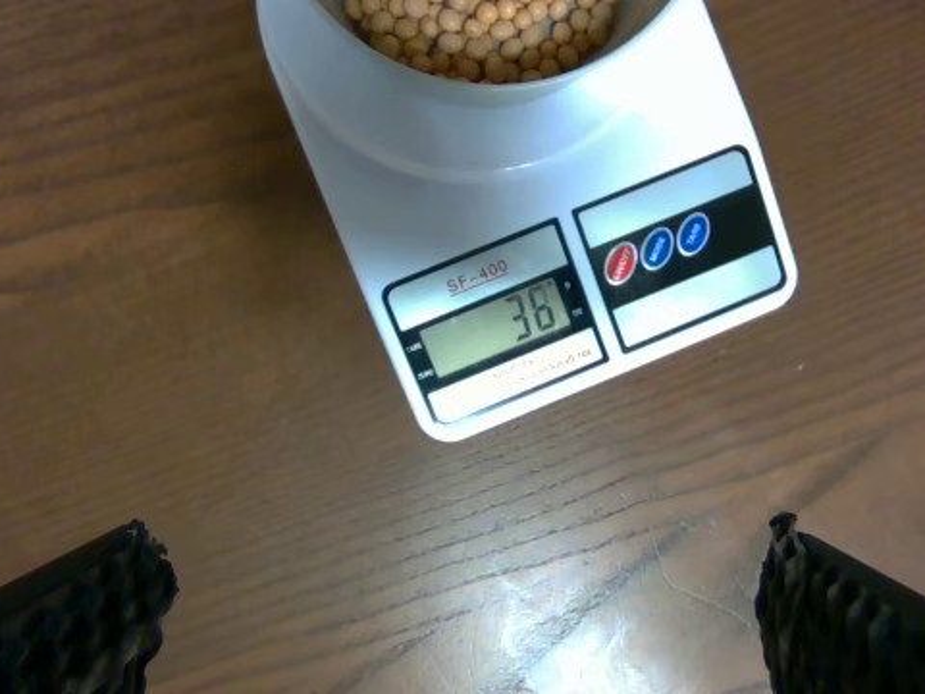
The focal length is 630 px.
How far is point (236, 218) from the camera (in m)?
0.238
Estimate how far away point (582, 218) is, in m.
0.222
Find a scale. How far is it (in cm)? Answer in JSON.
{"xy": [554, 209], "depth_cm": 22.1}
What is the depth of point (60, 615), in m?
0.074
